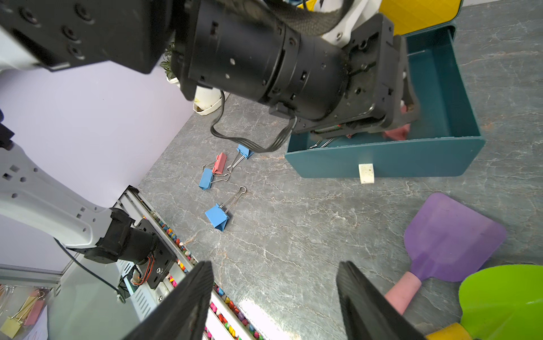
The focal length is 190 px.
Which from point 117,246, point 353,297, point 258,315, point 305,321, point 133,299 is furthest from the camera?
point 133,299

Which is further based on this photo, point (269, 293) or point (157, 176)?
point (157, 176)

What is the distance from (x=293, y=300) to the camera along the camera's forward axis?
278 mm

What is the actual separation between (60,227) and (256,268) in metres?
0.299

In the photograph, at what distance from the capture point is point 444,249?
0.739ft

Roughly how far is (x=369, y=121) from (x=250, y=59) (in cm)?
9.1

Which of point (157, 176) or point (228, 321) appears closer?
point (228, 321)

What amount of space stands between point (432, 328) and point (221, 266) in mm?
307

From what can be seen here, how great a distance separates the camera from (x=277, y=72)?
0.115 meters

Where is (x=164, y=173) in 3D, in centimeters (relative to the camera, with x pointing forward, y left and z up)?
(59.7, 33.9, -2.4)

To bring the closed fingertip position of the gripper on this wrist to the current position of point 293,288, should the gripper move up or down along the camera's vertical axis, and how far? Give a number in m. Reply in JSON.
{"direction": "down", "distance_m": 0.121}

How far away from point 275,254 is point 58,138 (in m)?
0.639

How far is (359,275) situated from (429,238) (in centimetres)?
22.9

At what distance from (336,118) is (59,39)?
0.155m

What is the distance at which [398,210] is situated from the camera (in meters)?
0.276

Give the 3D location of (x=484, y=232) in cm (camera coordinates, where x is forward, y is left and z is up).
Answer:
(21.3, -23.9, -7.0)

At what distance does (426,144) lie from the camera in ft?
0.588

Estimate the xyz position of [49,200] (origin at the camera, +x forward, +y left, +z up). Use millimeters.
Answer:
(267, 313, -46)

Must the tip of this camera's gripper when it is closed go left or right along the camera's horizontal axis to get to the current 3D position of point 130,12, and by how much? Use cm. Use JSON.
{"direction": "left", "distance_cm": 6.0}

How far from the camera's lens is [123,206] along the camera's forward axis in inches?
24.00

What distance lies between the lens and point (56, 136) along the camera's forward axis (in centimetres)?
50.4

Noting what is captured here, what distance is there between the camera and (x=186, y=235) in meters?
0.428

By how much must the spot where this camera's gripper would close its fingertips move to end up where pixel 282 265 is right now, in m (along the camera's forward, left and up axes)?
(0.213, -0.016, -0.100)

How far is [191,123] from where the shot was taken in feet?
2.239

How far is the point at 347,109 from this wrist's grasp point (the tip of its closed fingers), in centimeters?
11.3

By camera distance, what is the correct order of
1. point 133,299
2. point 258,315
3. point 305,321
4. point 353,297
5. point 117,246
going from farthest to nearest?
point 133,299 → point 117,246 → point 258,315 → point 305,321 → point 353,297
